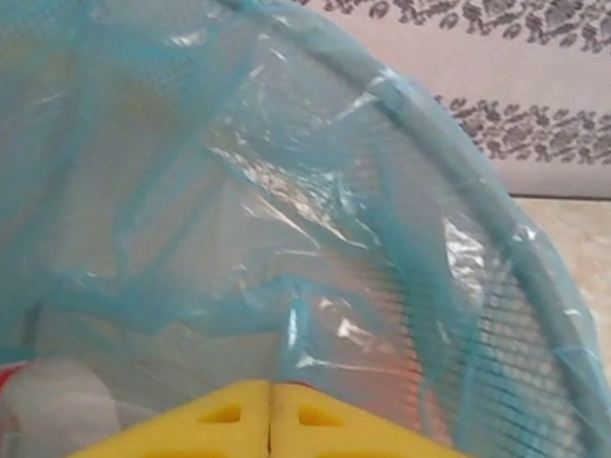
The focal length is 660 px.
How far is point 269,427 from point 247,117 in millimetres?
135

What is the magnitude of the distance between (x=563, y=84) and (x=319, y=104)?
440 mm

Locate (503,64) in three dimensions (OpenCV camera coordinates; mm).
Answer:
(157, -131, 522)

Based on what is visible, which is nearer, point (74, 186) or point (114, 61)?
point (114, 61)

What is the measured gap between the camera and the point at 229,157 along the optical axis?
0.208 m

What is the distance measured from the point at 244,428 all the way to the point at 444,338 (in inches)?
4.09

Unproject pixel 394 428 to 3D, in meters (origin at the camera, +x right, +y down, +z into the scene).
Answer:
(0.010, 0.023, 0.080)

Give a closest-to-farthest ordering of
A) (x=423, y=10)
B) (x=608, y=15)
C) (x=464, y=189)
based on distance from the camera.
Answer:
(x=464, y=189)
(x=423, y=10)
(x=608, y=15)

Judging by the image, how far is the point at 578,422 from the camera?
0.484 feet

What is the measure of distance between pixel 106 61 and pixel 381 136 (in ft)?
0.299

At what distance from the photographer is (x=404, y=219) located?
182 mm

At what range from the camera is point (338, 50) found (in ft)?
0.627

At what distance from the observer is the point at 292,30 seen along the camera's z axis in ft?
0.632

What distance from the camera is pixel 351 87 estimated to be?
0.620 feet

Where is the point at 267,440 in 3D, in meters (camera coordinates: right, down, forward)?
(-0.004, 0.024, 0.076)

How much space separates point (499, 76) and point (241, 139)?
1.267ft

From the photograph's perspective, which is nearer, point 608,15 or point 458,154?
point 458,154

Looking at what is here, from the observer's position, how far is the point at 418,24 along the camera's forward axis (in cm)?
46.0

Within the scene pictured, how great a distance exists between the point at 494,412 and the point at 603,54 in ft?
1.555

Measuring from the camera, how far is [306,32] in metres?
0.193

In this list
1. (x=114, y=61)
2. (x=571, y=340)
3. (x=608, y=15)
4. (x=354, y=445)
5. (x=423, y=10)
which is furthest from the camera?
(x=608, y=15)

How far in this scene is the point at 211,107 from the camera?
0.670 ft

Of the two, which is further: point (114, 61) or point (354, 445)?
point (114, 61)
